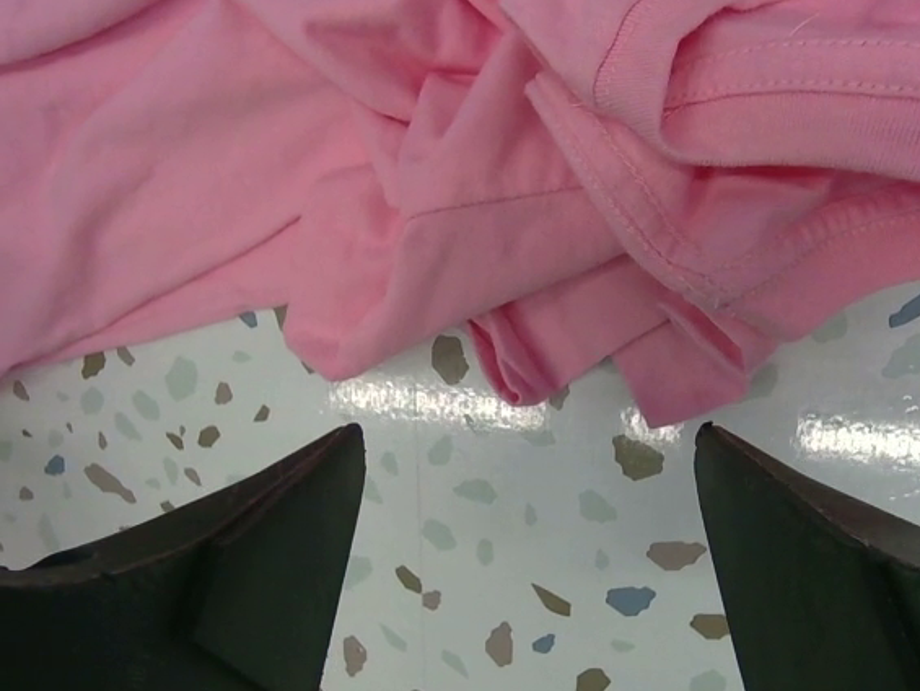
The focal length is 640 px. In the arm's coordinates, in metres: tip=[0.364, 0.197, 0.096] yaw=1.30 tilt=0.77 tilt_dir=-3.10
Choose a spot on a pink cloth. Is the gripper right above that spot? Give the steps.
Pink cloth: at (648, 167)
Spot straight below the gripper: (598, 383)
Offset right in the image ≈ 0.025 m
Offset up in the image ≈ 0.062 m
Image right, in the arm's axes = (cos(yaw), sin(yaw)) = (cos(1.30), sin(1.30)) = (0.267, 0.964)
Image up, in the arm's axes = (-sin(yaw), cos(yaw)) = (-0.964, 0.267)
Move = offset right · image right + offset up · image up = 0.025 · (0.267, 0.964) + 0.062 · (-0.964, 0.267) = (-0.053, 0.041) m
New position = tip + move = (0.364, 0.197) + (-0.053, 0.041) = (0.311, 0.238) m
Distance to move = √((-0.053)² + 0.041²) = 0.067 m
Lined up (within 0.02 m)? 0.067 ≥ 0.02, so no
